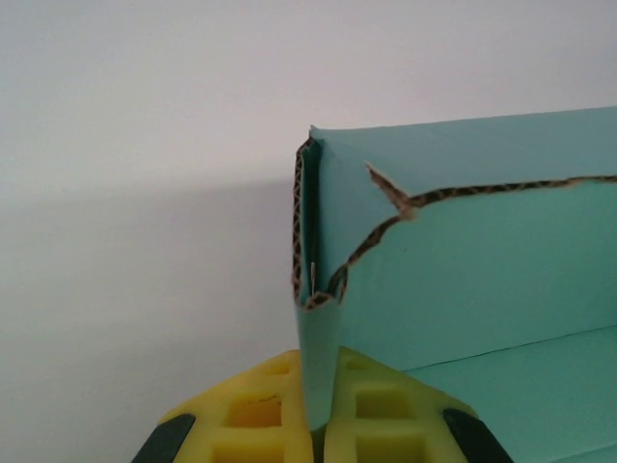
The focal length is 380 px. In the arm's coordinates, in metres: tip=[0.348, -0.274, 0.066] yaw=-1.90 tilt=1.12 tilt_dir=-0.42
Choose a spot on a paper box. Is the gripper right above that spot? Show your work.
Paper box: at (455, 243)
Where the gripper would land: (288, 417)
Offset right in the image ≈ 0.048 m
Offset up in the image ≈ 0.043 m
Image right, in the arm's axes = (cos(yaw), sin(yaw)) = (cos(-1.90), sin(-1.90)) = (-0.323, -0.946)
Image up, in the arm's axes = (-sin(yaw), cos(yaw)) = (0.946, -0.323)
Move = offset right · image right + offset up · image up = 0.048 · (-0.323, -0.946) + 0.043 · (0.946, -0.323) = (0.025, -0.059) m
Target = tip + move = (0.348, -0.274) + (0.025, -0.059) = (0.373, -0.333) m
Distance to move = √(0.025² + (-0.059)²) = 0.064 m
Lined up (within 0.02 m)? 0.064 ≥ 0.02, so no
